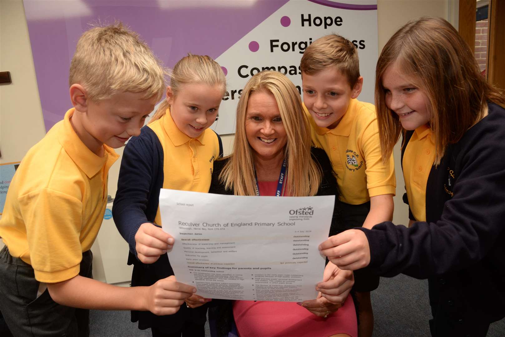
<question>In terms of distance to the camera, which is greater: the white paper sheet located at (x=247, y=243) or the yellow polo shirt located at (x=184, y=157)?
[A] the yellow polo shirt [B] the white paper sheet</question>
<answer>A</answer>
